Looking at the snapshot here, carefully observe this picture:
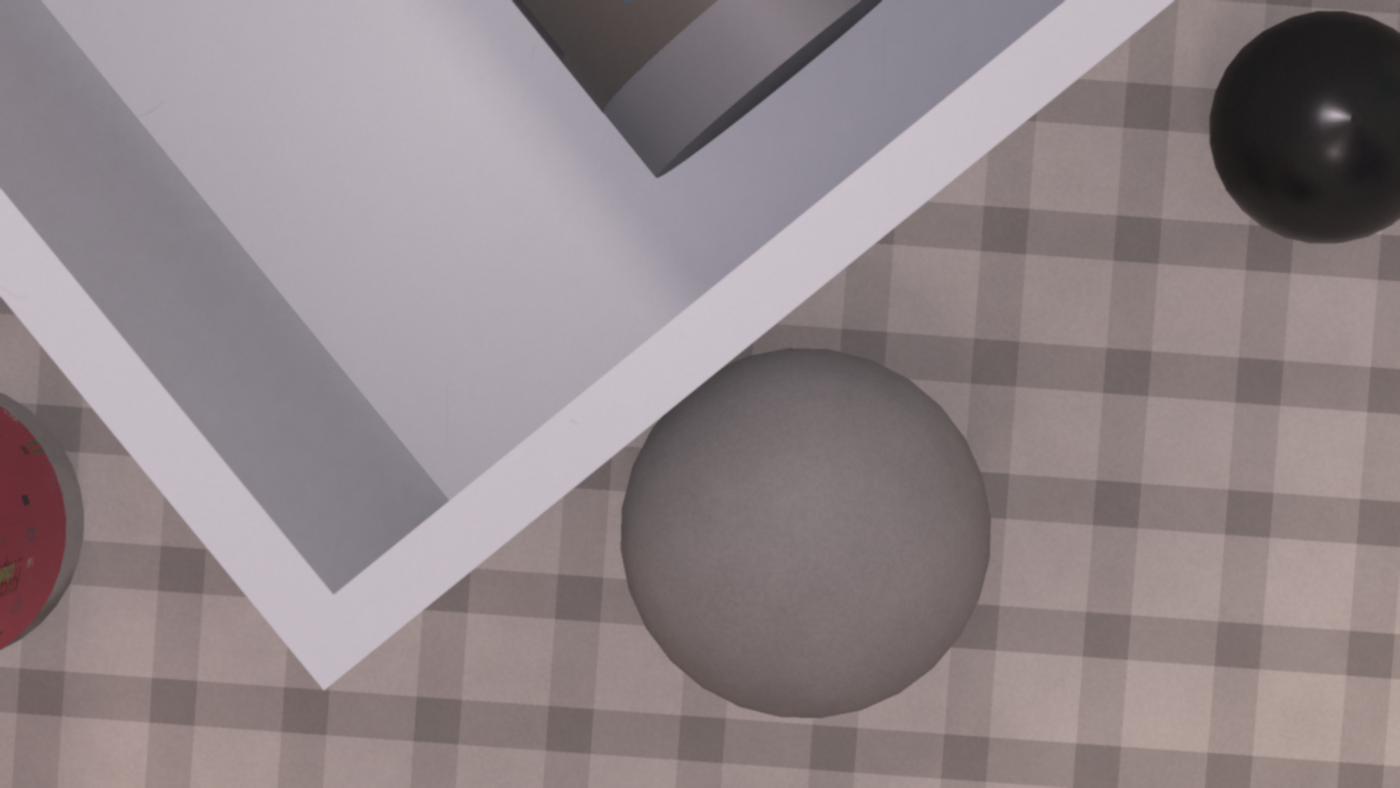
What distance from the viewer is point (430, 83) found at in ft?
1.63

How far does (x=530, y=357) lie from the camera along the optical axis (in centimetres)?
50.0

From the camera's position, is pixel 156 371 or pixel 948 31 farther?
pixel 948 31

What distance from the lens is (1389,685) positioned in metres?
0.51

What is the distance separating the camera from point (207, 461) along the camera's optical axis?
1.093 ft

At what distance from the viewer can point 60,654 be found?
504 mm

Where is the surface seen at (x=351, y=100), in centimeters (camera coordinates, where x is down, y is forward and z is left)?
(-5.6, 49.8, 6.7)

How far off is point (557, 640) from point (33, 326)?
0.623 feet

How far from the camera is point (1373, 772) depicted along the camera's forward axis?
506mm

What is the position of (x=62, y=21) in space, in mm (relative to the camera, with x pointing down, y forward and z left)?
(-71, 497, 122)

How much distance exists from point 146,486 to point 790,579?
139 millimetres

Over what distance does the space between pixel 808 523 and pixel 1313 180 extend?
112 millimetres

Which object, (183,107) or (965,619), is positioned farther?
(183,107)

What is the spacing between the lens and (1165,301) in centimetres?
50.3

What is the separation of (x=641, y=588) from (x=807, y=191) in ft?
0.29

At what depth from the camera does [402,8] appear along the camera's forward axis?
498 millimetres

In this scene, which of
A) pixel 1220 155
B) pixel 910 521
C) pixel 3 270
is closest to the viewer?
pixel 3 270
